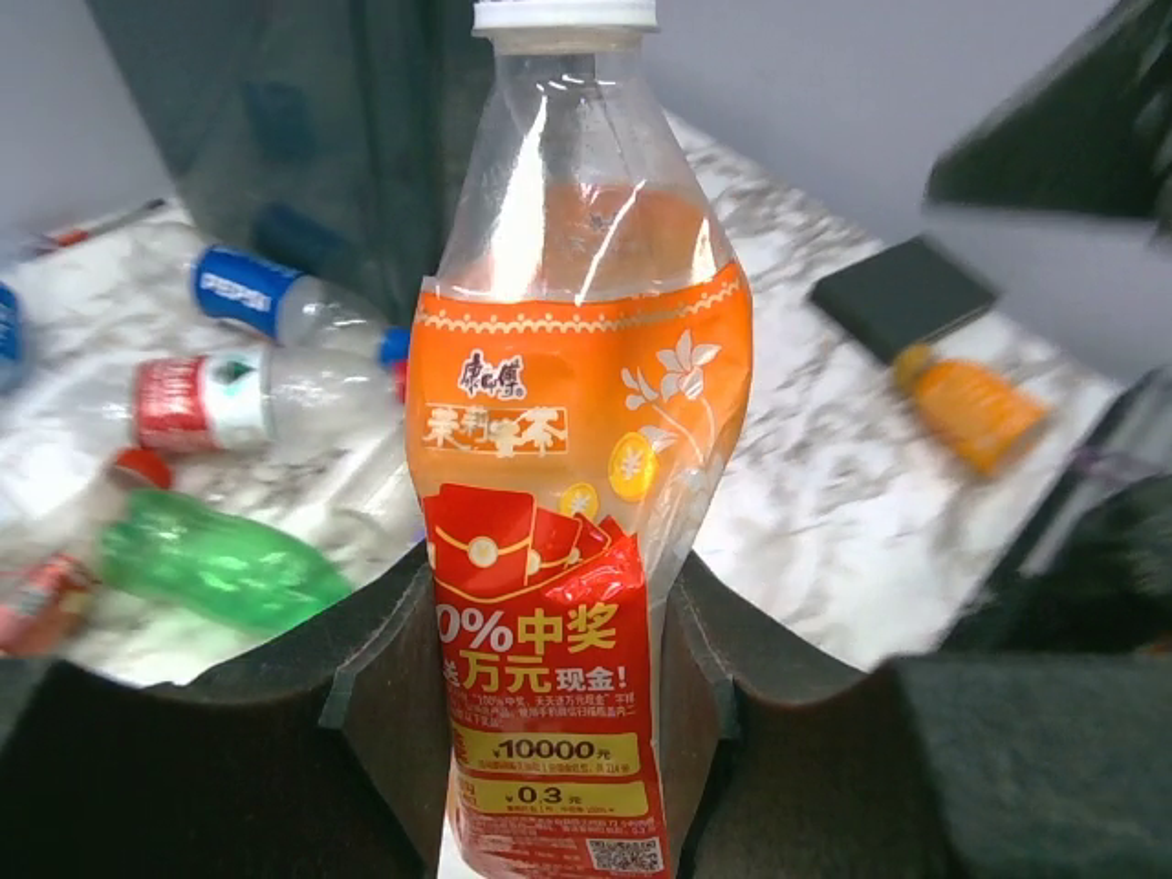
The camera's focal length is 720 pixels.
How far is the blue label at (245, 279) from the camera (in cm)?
53.5
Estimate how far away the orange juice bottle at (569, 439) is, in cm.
11.0
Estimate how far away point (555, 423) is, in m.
0.102
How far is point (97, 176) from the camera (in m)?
0.615
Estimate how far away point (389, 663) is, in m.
0.084
